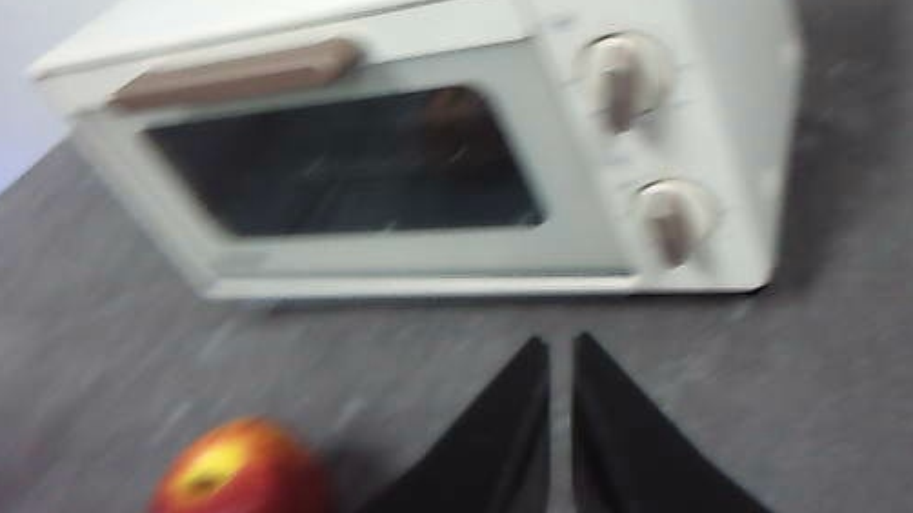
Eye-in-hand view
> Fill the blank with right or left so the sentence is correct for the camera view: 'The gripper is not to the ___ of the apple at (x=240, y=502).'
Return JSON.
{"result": "left"}
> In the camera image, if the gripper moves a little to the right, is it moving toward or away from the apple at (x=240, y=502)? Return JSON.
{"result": "away from"}
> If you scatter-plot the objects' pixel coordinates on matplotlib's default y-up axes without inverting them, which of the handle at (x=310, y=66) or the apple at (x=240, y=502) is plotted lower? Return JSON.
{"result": "the handle"}
